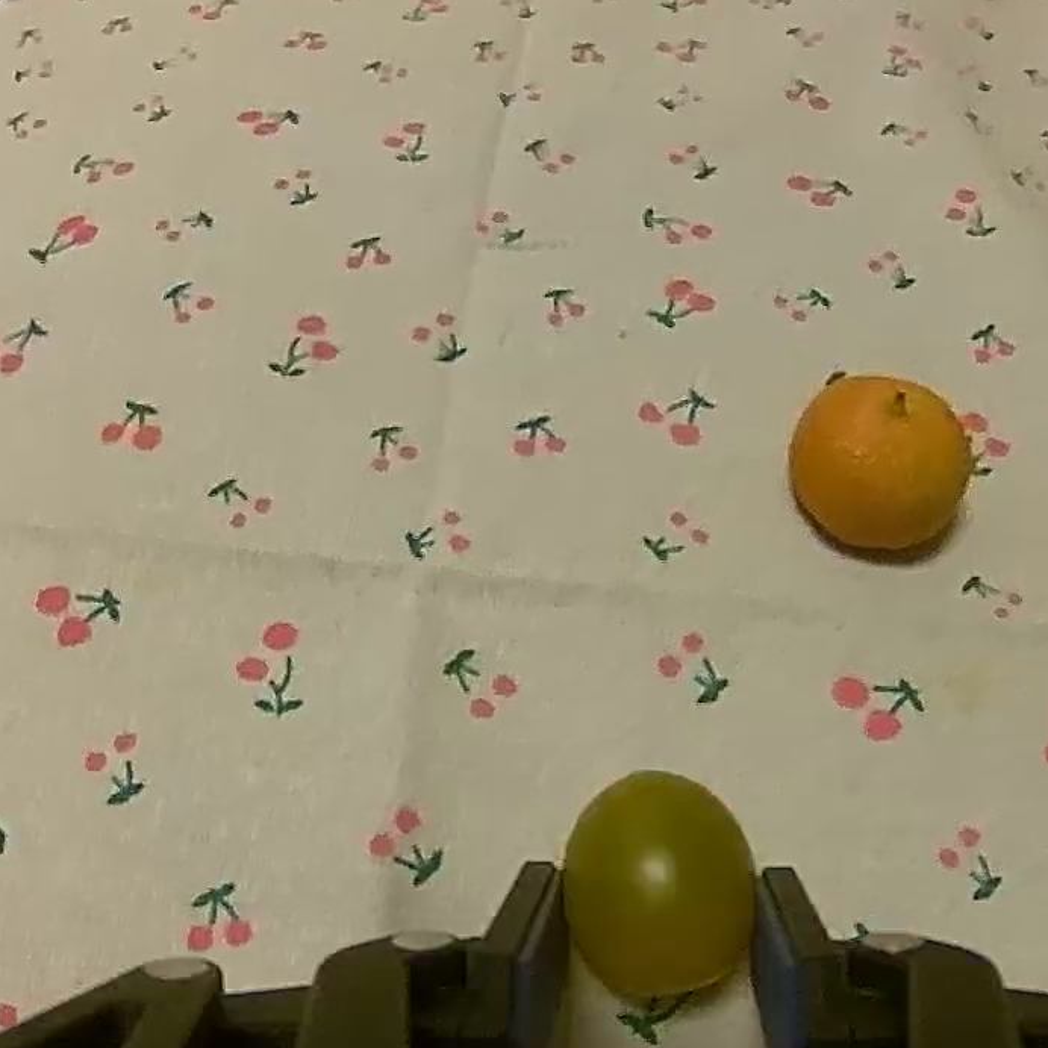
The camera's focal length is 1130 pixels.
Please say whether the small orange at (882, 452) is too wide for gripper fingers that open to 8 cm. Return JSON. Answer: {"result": false}
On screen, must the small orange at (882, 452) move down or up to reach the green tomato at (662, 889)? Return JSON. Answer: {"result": "down"}
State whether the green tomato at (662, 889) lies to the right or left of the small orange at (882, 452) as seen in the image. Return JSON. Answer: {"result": "left"}
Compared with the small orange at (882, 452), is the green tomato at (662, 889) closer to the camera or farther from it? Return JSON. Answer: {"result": "closer"}
